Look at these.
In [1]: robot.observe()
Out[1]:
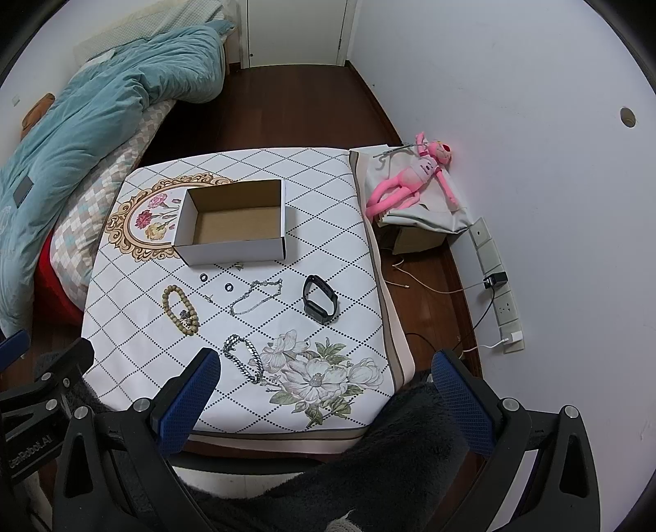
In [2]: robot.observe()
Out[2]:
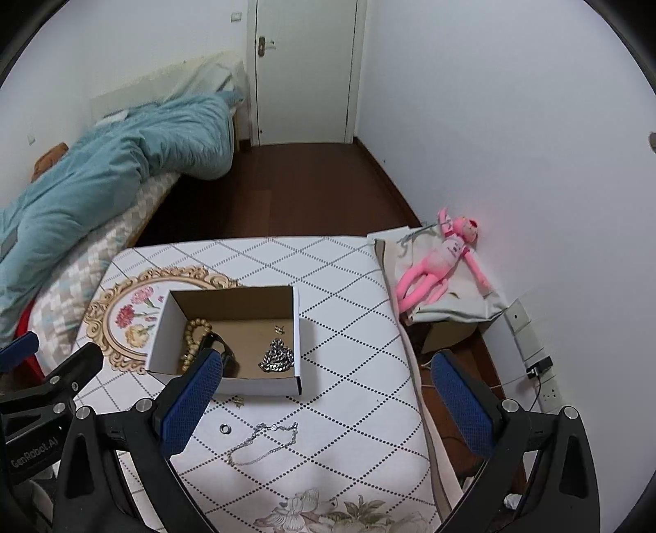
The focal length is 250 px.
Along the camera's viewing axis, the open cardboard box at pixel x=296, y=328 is 10.6 inches out.
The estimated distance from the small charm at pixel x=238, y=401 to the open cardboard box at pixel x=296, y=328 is 4.8 inches.
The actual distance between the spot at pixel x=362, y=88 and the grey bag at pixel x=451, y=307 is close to 75.2 inches.
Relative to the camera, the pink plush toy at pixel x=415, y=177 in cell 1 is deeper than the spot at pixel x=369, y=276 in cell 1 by 15.5 inches.
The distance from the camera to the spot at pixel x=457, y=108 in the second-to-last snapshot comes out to 26.2 inches.
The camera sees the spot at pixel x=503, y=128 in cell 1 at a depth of 19.6 inches.
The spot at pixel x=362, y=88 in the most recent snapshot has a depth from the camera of 63.9 inches.
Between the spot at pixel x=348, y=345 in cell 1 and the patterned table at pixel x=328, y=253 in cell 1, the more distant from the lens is the patterned table at pixel x=328, y=253 in cell 1.
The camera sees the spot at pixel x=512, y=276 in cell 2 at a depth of 23.7 inches.
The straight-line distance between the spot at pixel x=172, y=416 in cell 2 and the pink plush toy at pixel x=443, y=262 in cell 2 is 32.2 inches.
